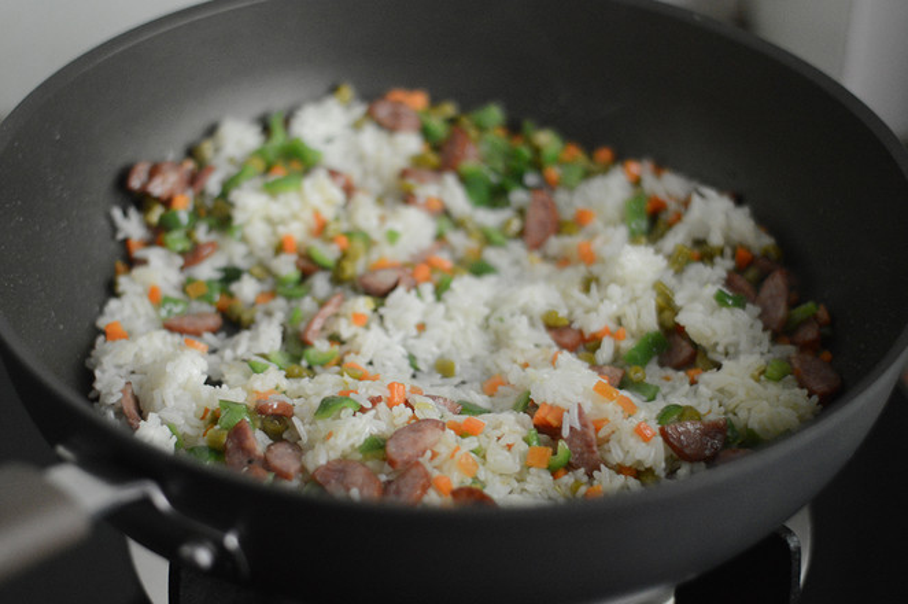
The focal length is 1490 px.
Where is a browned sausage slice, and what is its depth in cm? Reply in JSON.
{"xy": [349, 479], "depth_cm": 41.1}
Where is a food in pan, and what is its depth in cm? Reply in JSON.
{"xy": [446, 312], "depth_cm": 49.3}
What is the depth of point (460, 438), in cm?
42.6
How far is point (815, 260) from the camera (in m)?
0.490
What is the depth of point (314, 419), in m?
0.435
